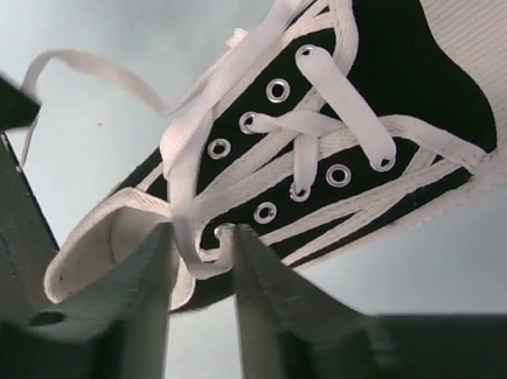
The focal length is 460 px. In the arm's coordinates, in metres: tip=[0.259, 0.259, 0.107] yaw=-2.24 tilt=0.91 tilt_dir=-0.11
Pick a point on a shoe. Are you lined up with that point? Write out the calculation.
Shoe: pixel (382, 102)
Spot straight below the gripper: (221, 223)
Error right in the image ~ 0.044 m
Error up in the image ~ 0.041 m
Image right, in the arm's axes = (cos(yaw), sin(yaw)) = (cos(-2.24), sin(-2.24)) = (-0.620, -0.784)
Image up, in the arm's axes = (-sin(yaw), cos(yaw)) = (0.784, -0.620)
Move = error right * image right + error up * image up = 0.044 * (-0.620, -0.784) + 0.041 * (0.784, -0.620) = (0.005, -0.060) m
Target = tip + move = (0.259, 0.259) + (0.005, -0.060) = (0.264, 0.199) m
Length of the move = sqrt(0.005**2 + (-0.060)**2) = 0.060 m
Lined up (within 0.02 m)? 0.060 >= 0.02, so no
